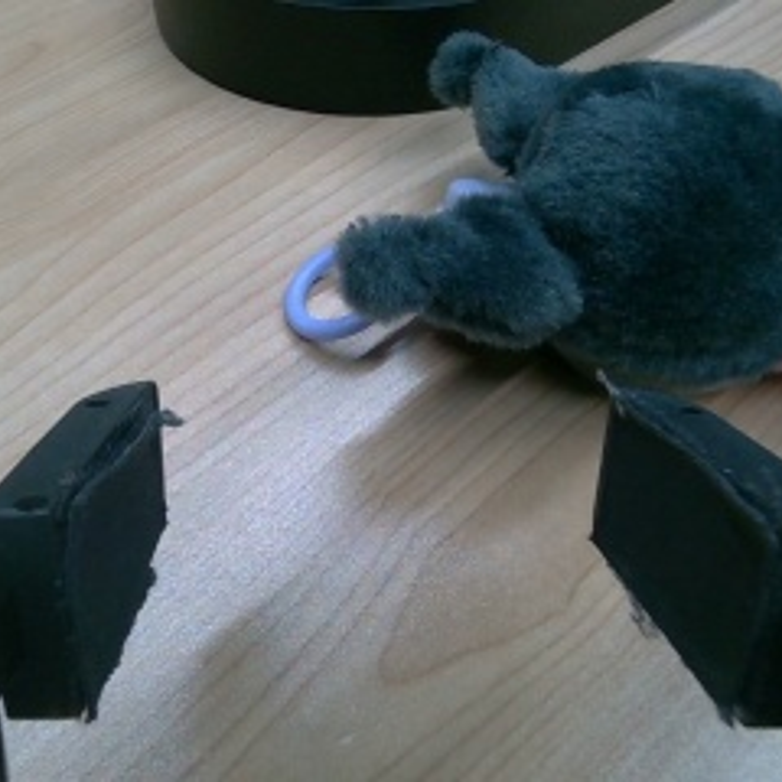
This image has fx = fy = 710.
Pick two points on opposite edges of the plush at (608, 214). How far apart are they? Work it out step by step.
Real size ≈ 5.7 cm
Edges: (588, 370), (629, 63)
Apparent size = √((629 - 588)² + (370 - 63)²) = 310 px
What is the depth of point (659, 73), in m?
0.127
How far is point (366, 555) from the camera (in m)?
0.127
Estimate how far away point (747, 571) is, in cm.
6.8
